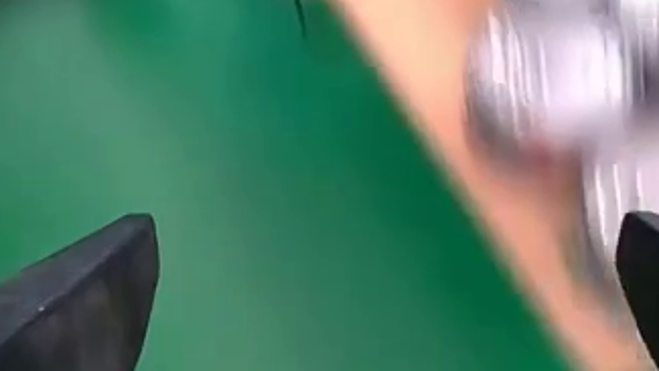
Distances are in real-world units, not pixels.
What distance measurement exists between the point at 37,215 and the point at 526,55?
439 millimetres

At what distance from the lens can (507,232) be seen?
357 mm

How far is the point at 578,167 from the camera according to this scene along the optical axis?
0.329 m

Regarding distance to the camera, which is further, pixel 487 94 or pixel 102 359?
pixel 487 94

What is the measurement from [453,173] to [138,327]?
30.0 centimetres

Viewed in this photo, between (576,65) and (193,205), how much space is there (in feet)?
1.128

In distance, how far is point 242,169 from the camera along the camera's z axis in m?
0.571

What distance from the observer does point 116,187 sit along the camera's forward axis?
1.905 feet

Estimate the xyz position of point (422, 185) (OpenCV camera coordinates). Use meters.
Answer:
(0.077, -0.001, 0.542)

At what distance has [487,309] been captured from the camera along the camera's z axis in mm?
487

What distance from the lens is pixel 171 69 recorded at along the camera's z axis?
638 millimetres

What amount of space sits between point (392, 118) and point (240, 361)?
23.8 centimetres

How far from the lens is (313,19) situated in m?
0.644

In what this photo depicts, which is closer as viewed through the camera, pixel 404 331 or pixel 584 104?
pixel 584 104

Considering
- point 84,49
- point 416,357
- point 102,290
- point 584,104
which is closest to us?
point 102,290

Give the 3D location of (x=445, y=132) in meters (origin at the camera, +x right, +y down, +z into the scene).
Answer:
(0.069, -0.032, 0.390)

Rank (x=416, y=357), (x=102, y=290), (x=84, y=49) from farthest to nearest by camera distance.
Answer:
(x=84, y=49) > (x=416, y=357) > (x=102, y=290)

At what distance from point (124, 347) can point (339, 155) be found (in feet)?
1.556

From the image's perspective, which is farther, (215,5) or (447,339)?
(215,5)

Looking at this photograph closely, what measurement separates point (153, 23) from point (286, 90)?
0.176 m

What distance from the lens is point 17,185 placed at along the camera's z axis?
596mm

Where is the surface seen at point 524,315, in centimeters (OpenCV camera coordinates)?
(14.1, 9.3, 48.1)

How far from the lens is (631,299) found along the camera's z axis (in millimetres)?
103
